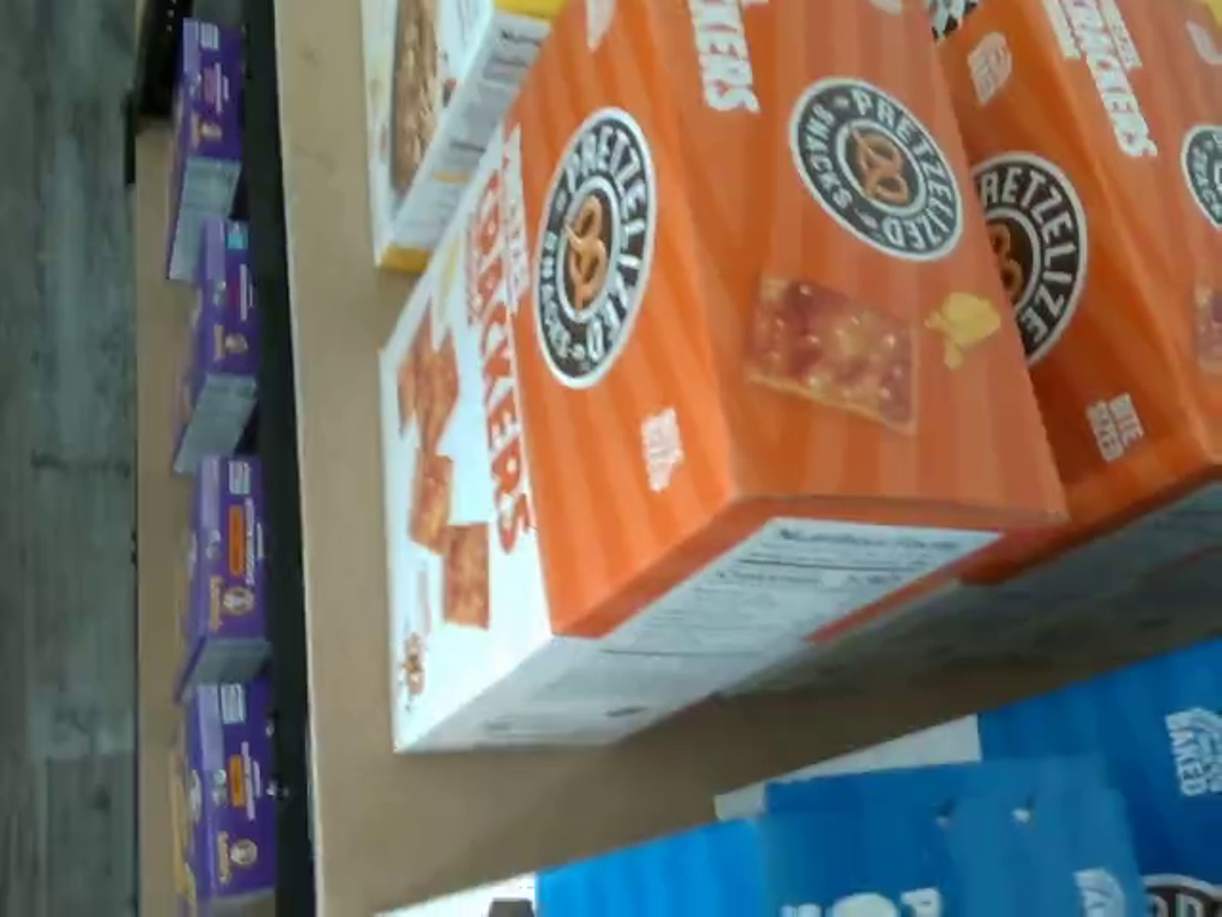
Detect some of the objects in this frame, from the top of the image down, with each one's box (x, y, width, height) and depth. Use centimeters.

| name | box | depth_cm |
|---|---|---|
| orange cracker box | [380, 0, 684, 749] | 18.9 |
| white and yellow box | [361, 0, 204, 273] | 34.5 |
| orange cracker box | [890, 0, 332, 659] | 26.7 |
| purple box | [166, 19, 78, 262] | 92.6 |
| purple box | [174, 218, 86, 256] | 89.8 |
| purple box | [178, 457, 91, 236] | 78.8 |
| blue snack box | [716, 640, 506, 275] | 23.6 |
| purple box | [172, 680, 105, 235] | 74.9 |

